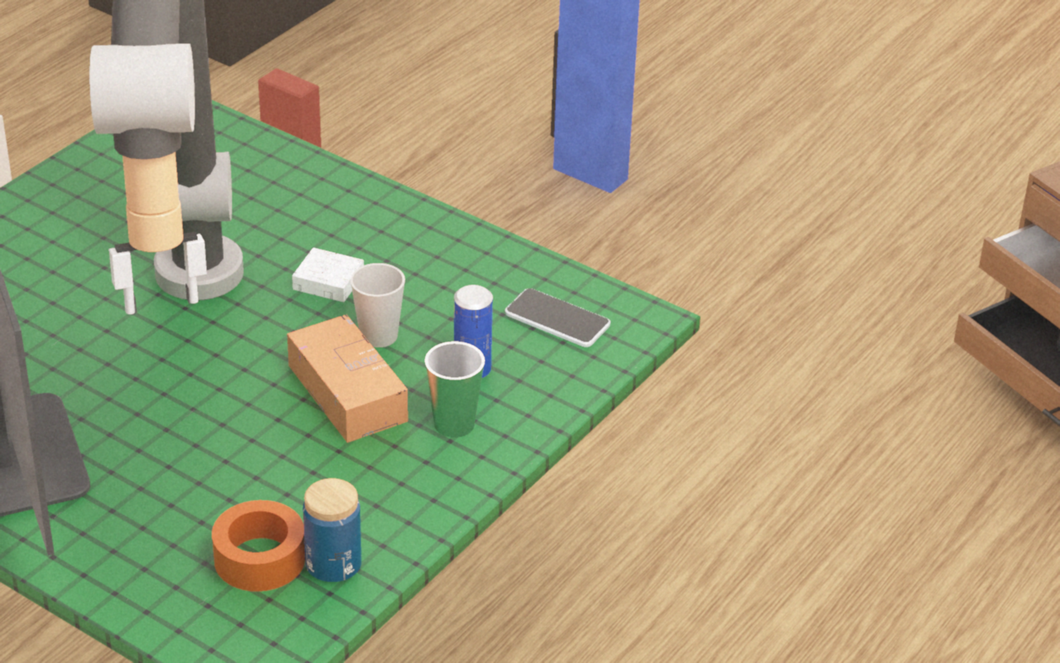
- Please report the distance between the lens and the point at column 63, row 418.
- ~302 centimetres
- Distance of the point at column 898, row 269 from the lens?
- ~480 centimetres
- Given 400 centimetres, is the can @ column 474, row 321 nearer the camera than that? Reply YES or NO.
- YES
